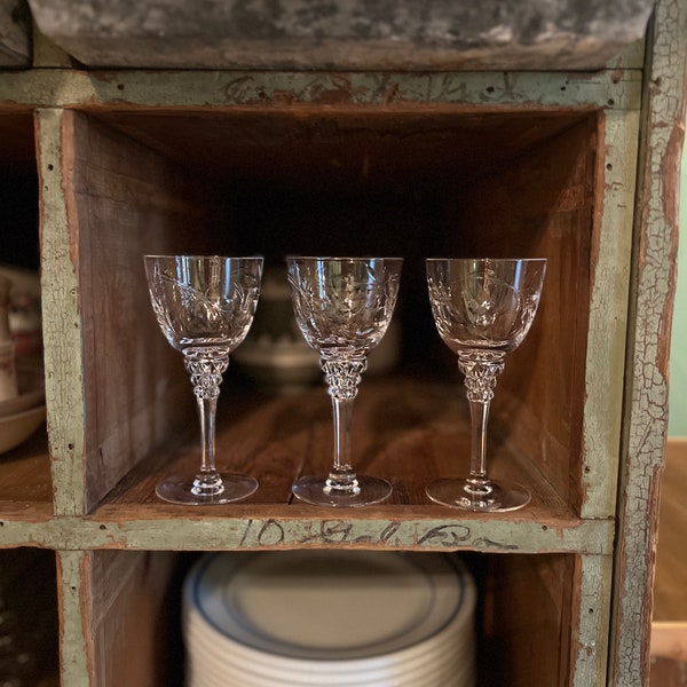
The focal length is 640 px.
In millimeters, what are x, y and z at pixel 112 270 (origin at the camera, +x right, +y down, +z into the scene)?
(-199, -63, 556)

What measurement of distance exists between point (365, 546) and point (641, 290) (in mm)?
279

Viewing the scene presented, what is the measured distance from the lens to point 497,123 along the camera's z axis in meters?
0.51

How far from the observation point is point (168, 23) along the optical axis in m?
0.40

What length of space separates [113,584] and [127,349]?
21 centimetres

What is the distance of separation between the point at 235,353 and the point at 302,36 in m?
0.62

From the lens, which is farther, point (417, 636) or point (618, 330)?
point (417, 636)

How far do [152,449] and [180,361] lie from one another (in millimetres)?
150

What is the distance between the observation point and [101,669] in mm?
522

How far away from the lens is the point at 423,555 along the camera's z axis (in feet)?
2.55

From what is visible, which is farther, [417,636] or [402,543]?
[417,636]

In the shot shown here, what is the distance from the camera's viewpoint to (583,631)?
1.64 ft

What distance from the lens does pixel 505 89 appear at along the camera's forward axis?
46 centimetres

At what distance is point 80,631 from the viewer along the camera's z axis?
499 mm

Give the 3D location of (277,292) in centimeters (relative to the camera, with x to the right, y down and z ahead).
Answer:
(-10, -8, 97)

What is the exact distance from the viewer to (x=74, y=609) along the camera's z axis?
496 mm

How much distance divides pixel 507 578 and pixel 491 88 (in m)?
0.54

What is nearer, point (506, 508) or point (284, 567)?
point (506, 508)

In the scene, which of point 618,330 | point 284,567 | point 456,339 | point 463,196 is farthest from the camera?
point 463,196

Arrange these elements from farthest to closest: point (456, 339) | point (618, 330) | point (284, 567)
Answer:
point (284, 567), point (456, 339), point (618, 330)

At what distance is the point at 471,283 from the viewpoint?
21.3 inches

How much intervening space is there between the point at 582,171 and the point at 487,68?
0.12 metres

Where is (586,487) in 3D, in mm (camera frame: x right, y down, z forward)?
(184, 109, 487)
